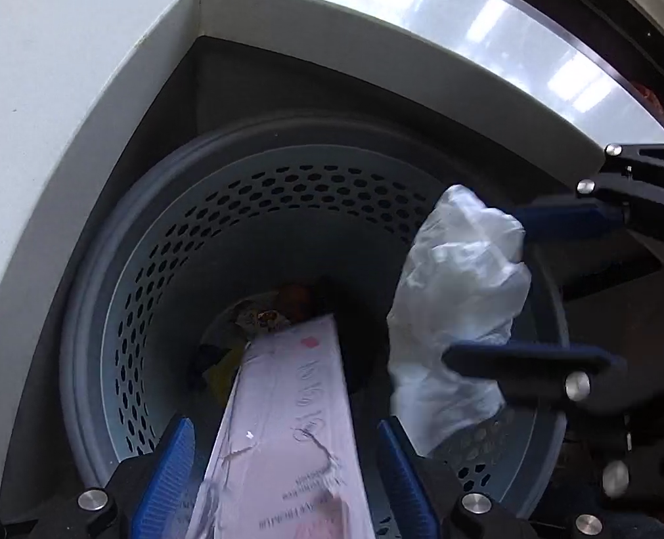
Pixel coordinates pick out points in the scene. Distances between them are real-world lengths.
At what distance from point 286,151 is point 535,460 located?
0.717 feet

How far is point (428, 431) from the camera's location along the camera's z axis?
136 millimetres

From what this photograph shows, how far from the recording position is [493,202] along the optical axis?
21.6 centimetres

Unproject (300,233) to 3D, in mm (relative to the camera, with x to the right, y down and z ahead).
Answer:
(-24, -28, 311)

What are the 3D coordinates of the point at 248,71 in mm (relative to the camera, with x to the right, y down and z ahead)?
(-41, -108, 195)

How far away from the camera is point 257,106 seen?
21.8 cm

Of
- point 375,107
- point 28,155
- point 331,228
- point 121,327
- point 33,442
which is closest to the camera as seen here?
point 28,155

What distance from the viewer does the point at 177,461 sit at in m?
0.089

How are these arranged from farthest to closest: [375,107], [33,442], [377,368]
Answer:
[377,368] → [375,107] → [33,442]

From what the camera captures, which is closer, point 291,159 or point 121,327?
point 121,327

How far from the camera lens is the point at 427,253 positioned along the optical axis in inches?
5.31

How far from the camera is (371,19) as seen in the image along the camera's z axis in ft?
0.476

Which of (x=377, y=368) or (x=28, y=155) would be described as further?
(x=377, y=368)

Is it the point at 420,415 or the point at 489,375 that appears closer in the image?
the point at 489,375

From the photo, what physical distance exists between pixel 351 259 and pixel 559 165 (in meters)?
0.204

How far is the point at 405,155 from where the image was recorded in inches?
8.64

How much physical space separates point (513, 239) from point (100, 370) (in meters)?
0.177

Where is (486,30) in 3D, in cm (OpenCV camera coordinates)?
(8.0, -12.2, 16.7)

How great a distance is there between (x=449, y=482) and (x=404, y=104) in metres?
0.176

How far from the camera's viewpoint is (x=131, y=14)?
117 mm

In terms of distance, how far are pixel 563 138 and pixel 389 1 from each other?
10.4 centimetres

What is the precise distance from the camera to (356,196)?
0.866ft

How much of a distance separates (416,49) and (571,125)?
0.268ft
